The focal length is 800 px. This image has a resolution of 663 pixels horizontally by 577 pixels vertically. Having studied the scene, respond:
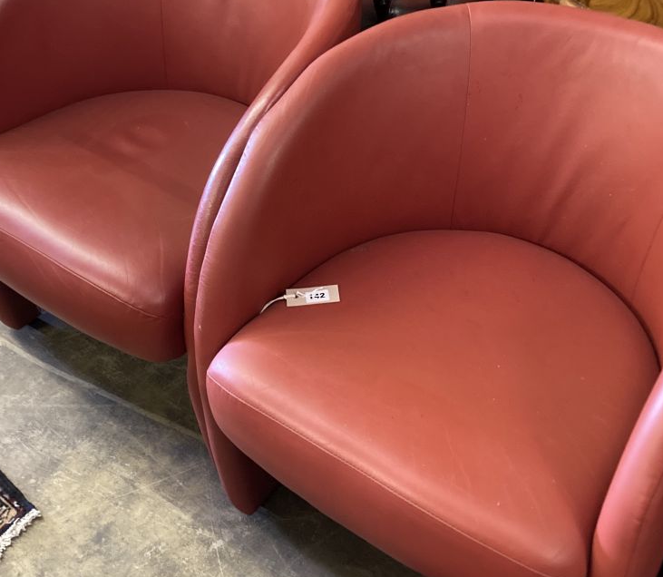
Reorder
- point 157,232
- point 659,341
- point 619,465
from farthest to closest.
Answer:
point 157,232, point 659,341, point 619,465

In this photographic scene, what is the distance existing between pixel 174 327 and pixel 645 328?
2.39 ft

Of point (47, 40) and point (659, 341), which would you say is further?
point (47, 40)

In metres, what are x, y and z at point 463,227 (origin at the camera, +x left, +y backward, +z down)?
(-0.22, -1.33, -0.10)

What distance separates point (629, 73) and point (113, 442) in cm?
114

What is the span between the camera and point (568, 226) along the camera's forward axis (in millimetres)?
1229

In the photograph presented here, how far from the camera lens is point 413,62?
3.85 feet

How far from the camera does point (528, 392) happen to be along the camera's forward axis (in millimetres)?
1058

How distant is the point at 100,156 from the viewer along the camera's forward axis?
59.7 inches

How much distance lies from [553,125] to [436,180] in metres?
0.20

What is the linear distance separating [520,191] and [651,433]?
1.71 ft

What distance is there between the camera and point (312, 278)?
1.25 metres

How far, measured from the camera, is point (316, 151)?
114 cm

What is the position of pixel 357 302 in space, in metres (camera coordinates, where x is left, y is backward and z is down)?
(-0.04, -1.20, 0.02)

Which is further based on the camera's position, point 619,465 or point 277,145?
point 277,145

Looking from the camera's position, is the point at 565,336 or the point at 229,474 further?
the point at 229,474

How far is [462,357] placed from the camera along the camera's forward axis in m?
1.11

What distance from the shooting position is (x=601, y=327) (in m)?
1.14

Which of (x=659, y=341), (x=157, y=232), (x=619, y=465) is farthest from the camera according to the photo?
(x=157, y=232)

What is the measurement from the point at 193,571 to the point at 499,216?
0.79 meters

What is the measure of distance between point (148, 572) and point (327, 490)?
1.63 ft

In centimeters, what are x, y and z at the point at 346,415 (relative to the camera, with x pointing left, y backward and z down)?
(-2, -104, 17)

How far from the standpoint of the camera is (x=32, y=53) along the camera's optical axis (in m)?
1.55
